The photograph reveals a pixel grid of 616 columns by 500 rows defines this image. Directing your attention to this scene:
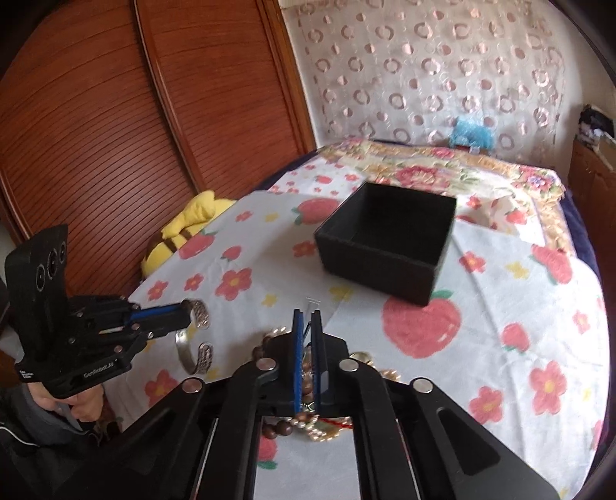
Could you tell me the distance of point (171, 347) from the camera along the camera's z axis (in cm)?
24.1

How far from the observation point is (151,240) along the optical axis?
2.016 ft

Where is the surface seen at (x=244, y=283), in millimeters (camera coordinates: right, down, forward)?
(-80, 31, 297)

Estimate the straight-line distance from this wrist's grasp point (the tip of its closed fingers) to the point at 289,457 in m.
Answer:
0.120

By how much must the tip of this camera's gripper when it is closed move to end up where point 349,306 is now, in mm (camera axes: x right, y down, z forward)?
(42, 11, 105)

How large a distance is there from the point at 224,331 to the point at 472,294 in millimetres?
271

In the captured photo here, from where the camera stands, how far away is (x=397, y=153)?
116.4 cm

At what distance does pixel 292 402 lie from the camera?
68 mm

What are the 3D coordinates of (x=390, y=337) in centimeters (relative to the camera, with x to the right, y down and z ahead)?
(7.6, 7.1, 19.7)

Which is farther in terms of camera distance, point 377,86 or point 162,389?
point 377,86

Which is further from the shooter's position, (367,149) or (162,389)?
(367,149)

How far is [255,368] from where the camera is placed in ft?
0.256

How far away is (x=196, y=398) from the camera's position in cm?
6.3

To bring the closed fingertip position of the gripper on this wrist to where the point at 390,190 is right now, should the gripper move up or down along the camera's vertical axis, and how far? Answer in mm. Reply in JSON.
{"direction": "up", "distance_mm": 125}

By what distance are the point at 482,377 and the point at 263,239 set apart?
331mm

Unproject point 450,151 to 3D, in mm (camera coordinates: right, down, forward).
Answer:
(796, -596, 1039)

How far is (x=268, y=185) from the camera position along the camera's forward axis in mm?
1018

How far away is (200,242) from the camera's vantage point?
406 millimetres

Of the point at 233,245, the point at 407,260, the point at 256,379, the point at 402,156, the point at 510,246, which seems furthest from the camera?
the point at 402,156

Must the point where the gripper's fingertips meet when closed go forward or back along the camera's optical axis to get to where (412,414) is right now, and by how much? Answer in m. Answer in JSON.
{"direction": "back", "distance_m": 0.069}

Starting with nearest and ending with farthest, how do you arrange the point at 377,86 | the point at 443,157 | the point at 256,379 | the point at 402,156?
the point at 256,379 → the point at 443,157 → the point at 402,156 → the point at 377,86

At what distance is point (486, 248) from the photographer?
9.27 inches

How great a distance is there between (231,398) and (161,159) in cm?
95.0

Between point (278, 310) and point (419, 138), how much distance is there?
2030 mm

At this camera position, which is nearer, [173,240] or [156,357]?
[156,357]

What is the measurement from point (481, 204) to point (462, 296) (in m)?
0.738

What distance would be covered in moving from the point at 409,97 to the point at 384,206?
1833mm
